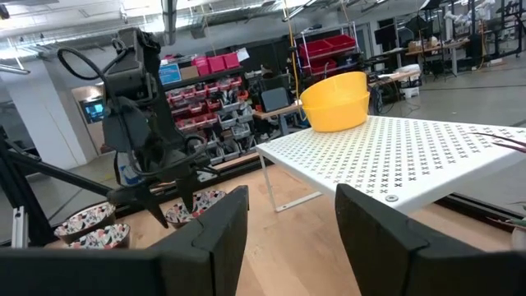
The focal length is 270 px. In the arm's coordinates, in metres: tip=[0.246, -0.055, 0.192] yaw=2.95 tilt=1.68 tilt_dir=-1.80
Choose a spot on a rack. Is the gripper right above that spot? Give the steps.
Rack: pixel (394, 160)
Going straight down, the gripper lands: below the image
Gap right in the image ≈ 0.115 m
Gap up in the image ≈ 0.168 m
Image right, in the arm's axes = (cos(yaw), sin(yaw)) = (cos(2.95), sin(2.95)) = (-0.982, 0.190)
Image up, in the arm's axes = (-sin(yaw), cos(yaw)) = (-0.190, -0.982)
Move = gap right × image right + gap up × image up = 0.115 × (-0.982, 0.190) + 0.168 × (-0.190, -0.982) = (-0.145, -0.143) m
Goal = tip + move = (0.246, -0.055) + (-0.145, -0.143) = (0.101, -0.198) m
Distance to move = √((-0.145)² + (-0.143)²) = 0.204 m
Lined up (within 0.02 m)? 0.204 ≥ 0.02, so no
